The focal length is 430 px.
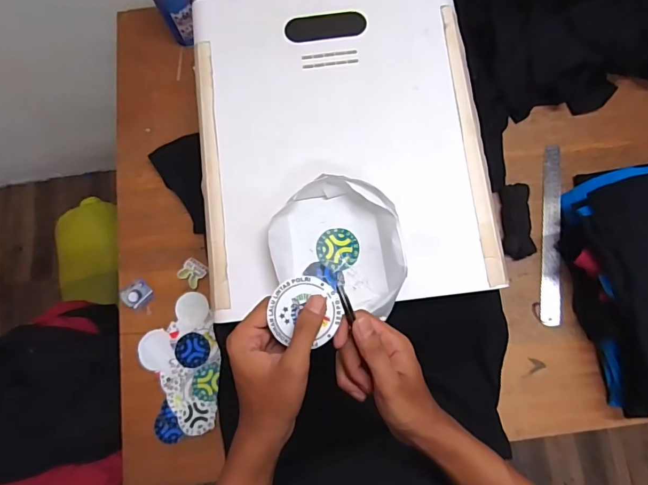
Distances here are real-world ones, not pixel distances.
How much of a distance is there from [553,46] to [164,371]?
839mm

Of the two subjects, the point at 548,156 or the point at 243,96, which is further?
the point at 548,156

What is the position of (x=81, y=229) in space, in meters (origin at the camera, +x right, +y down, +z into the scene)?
(-0.815, -0.043, 1.461)

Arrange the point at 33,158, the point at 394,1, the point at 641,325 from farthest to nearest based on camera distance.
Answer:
the point at 33,158 → the point at 394,1 → the point at 641,325

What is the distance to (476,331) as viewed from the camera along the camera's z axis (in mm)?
681

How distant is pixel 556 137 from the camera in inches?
30.36

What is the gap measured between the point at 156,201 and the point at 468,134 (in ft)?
1.755

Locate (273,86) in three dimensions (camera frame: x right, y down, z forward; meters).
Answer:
(-0.074, -0.229, 0.629)

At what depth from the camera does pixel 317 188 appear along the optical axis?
22.51 inches

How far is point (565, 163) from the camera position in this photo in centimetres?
75.7

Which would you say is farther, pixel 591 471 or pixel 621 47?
pixel 591 471

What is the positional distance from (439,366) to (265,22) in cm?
61.4

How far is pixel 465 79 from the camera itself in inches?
24.61

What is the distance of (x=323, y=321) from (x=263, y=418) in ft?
0.308

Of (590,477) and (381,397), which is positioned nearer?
(381,397)

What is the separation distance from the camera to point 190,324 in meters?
0.717

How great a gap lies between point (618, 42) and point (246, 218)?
0.700m

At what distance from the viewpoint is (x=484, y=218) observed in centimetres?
57.9

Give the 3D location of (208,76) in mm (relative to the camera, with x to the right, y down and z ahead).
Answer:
(-171, -246, 640)

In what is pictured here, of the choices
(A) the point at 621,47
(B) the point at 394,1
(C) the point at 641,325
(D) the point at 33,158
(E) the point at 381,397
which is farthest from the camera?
(D) the point at 33,158

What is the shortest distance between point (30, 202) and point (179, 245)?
1254mm

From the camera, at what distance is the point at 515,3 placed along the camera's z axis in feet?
2.367

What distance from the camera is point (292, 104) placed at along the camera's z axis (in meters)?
0.620
